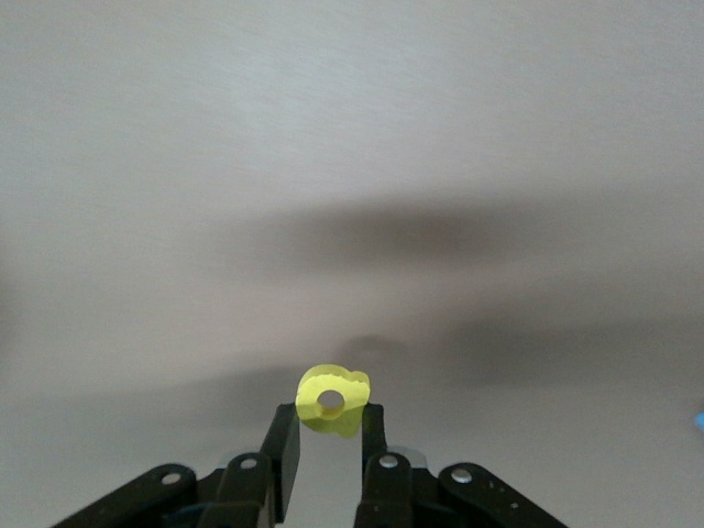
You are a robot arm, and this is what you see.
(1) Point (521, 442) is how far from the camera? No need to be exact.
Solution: Roughly 212 mm.
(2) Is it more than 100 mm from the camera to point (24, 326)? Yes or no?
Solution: yes
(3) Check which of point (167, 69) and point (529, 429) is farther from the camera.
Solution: Point (529, 429) is the more distant one.
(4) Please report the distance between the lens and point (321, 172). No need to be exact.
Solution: 185 mm, roughly.
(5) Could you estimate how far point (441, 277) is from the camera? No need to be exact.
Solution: I'd say 194 mm.
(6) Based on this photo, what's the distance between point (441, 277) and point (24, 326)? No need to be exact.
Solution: I get 205 mm.
